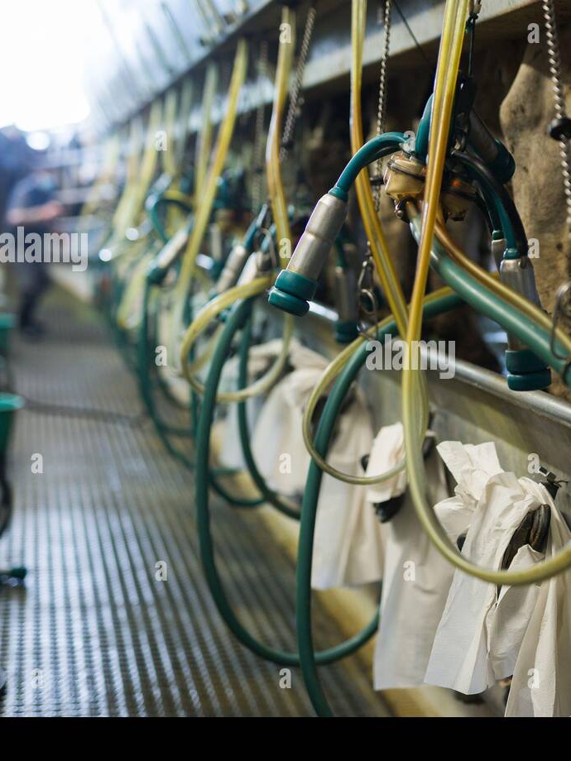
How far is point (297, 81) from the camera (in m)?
2.75
